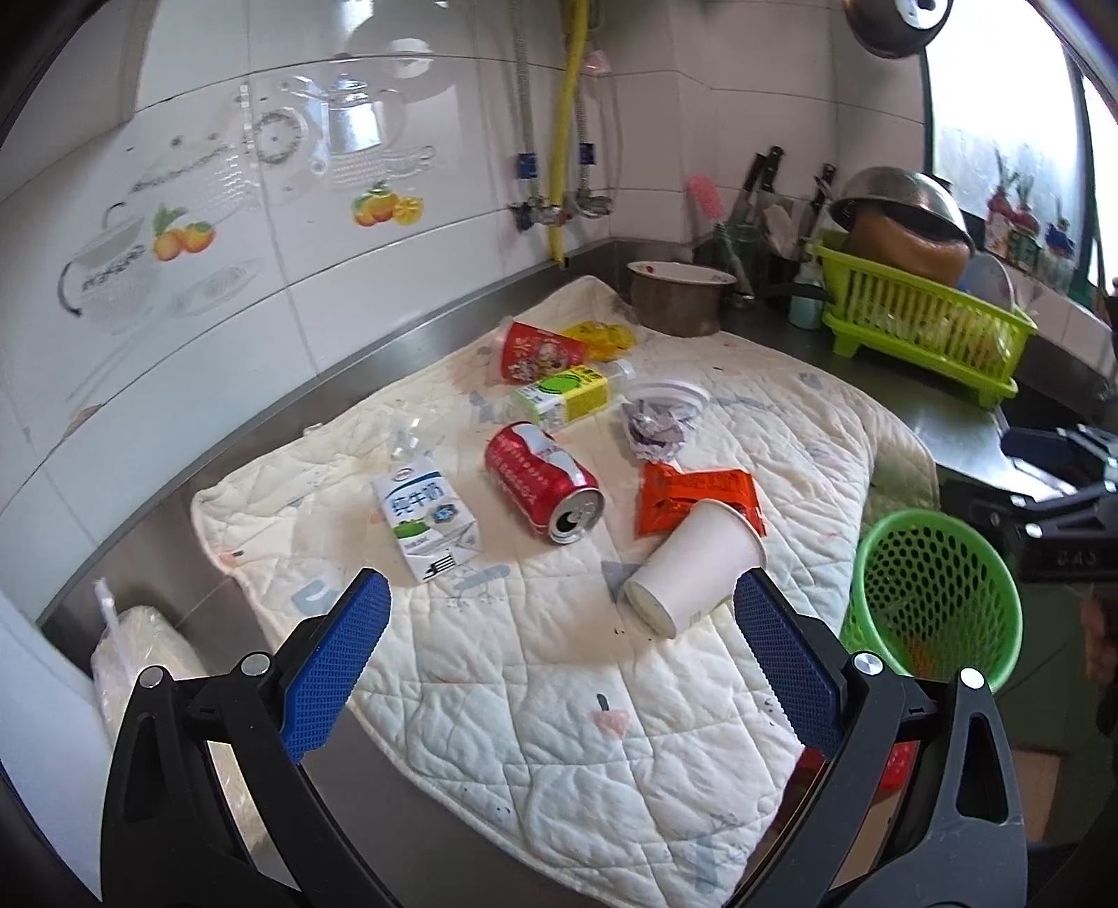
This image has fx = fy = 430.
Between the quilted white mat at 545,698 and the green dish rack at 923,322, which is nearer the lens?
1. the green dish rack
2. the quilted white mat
2.

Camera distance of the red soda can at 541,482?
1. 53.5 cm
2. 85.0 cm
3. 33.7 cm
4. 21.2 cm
3.

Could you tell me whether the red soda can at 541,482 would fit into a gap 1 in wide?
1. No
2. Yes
1.

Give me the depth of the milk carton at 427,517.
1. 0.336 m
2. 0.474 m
1.

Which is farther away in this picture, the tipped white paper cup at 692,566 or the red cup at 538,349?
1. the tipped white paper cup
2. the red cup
2.

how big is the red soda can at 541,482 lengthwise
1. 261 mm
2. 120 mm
2.

